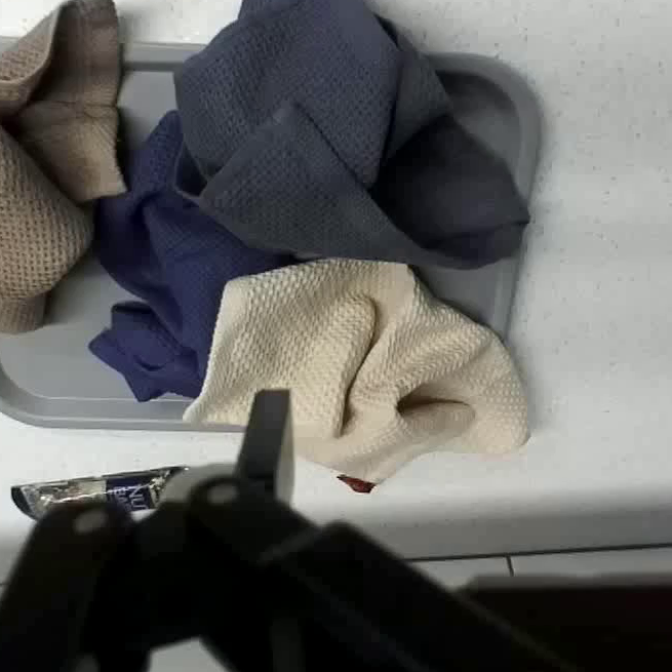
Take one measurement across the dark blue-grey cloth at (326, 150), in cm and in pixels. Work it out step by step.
Actual size ~ 18.4 cm
Endpoints: (217, 34), (434, 264)
Apparent size = sqrt((434 - 217)**2 + (264 - 34)**2) = 316 px
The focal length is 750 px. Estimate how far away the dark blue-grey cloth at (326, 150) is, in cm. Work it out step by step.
Distance from the camera = focal length * actual size / apparent size = 750 * 18.4 / 316 = 43.7 cm
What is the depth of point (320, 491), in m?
0.677
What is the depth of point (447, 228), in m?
0.494
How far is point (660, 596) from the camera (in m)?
0.091
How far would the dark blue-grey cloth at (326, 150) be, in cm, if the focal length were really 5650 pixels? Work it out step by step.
Distance from the camera = focal length * actual size / apparent size = 5650 * 18.4 / 316 = 329.0 cm
